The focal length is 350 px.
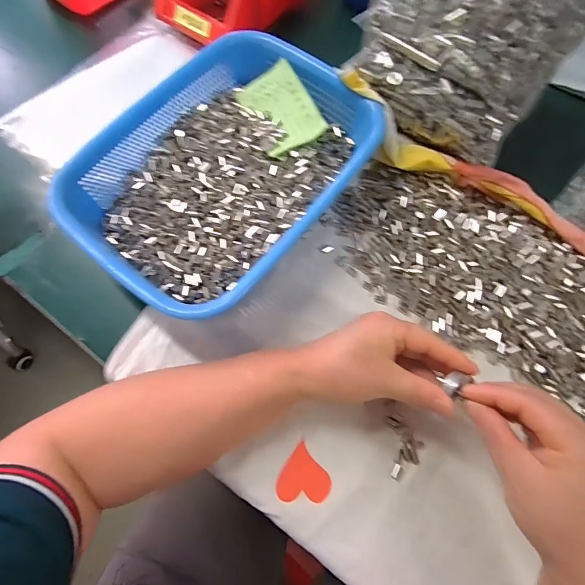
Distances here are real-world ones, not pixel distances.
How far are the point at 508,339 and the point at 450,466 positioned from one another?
0.127m

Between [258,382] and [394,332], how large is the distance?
0.354 feet

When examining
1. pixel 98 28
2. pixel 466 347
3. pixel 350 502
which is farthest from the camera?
pixel 98 28

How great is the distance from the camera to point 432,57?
298 mm

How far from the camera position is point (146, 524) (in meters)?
0.409

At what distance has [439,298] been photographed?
342 mm

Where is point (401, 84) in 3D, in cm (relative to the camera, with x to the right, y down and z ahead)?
(10.0, -19.2, 31.9)

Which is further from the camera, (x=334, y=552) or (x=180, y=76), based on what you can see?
(x=180, y=76)

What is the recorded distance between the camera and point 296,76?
13.99 inches

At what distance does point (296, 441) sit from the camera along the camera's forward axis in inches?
11.85

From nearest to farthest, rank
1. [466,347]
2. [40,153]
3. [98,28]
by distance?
1. [466,347]
2. [40,153]
3. [98,28]

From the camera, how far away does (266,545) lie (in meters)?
0.426

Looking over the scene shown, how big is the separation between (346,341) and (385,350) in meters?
0.028

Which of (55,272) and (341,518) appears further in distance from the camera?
(55,272)

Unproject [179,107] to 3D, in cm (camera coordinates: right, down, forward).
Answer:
(-11.9, -19.5, 35.5)

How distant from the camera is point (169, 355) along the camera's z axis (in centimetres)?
31.4

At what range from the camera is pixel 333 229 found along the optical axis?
1.210 feet

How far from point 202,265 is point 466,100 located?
0.271 m

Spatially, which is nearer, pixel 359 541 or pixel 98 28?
pixel 359 541

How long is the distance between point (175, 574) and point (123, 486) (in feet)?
0.714

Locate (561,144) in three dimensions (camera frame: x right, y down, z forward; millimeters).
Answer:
(364, -201, 480)

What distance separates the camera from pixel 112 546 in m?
0.431

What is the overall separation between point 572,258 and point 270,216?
0.295 meters
